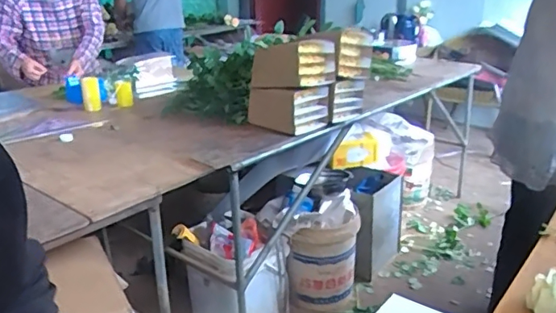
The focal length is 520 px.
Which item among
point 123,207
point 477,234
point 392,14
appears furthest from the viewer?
point 392,14

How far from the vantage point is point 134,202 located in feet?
3.879

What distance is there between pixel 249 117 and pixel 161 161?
0.356 m

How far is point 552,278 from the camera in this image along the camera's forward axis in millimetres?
795

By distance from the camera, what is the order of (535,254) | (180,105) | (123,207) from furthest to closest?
(180,105) > (123,207) > (535,254)

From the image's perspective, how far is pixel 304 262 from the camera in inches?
72.47

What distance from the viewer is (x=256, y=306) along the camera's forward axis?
174.7cm

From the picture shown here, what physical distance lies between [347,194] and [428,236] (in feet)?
2.404

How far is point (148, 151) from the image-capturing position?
1.458 meters

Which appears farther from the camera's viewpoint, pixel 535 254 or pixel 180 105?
pixel 180 105

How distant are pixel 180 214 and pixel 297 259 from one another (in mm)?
719

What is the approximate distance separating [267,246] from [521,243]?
850 millimetres

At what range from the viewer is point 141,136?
1.596 m

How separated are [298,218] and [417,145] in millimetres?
928

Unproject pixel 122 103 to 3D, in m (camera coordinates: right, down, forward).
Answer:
(-0.555, -0.188, 1.866)

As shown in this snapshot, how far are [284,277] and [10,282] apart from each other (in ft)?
4.999

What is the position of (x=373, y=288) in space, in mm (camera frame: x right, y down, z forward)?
(376, 519, 2058)

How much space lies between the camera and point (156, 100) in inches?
71.68

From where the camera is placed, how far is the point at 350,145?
6.978 ft

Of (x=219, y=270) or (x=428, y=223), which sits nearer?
(x=219, y=270)

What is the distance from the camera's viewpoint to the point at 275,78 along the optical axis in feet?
4.932

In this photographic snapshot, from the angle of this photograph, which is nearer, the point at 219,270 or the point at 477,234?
the point at 219,270

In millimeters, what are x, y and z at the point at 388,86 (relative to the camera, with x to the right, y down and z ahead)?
(470, -296, 2206)
